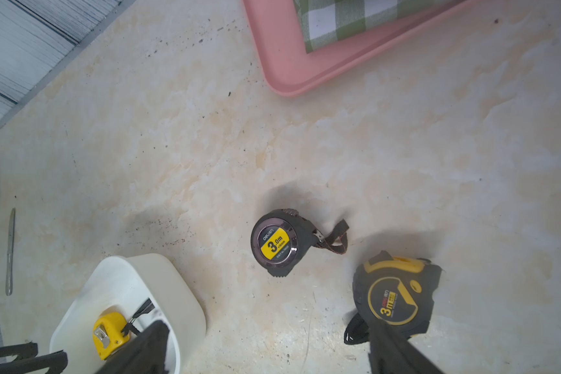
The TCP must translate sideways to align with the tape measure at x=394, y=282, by 10.3 centimeters to the right.
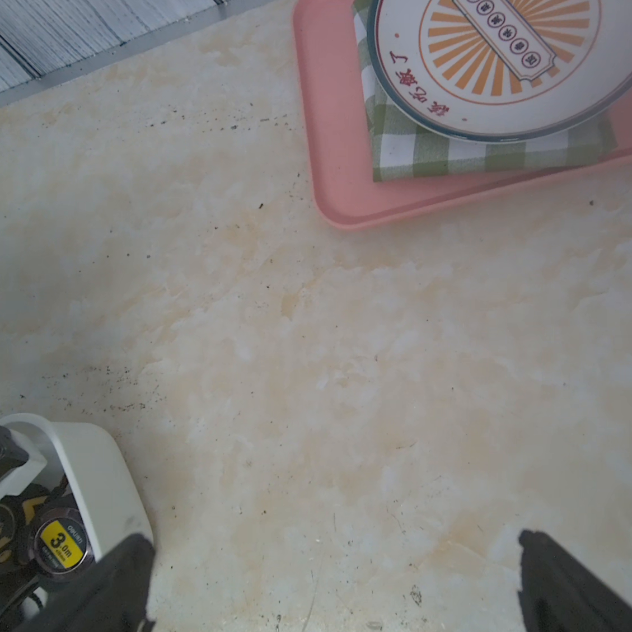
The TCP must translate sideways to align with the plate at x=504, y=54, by 11.0 centimeters to the right.
